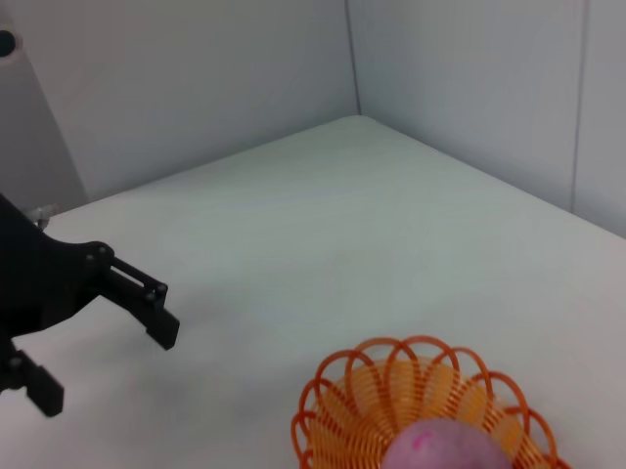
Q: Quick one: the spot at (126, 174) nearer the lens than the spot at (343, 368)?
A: No
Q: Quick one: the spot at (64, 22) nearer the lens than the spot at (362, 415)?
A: No
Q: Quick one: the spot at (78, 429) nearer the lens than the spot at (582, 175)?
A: Yes
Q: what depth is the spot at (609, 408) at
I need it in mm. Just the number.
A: 357
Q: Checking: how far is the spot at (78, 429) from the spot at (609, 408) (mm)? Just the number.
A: 349
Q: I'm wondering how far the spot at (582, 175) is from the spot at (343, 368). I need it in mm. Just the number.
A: 288
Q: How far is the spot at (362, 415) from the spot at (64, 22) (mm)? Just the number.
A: 561
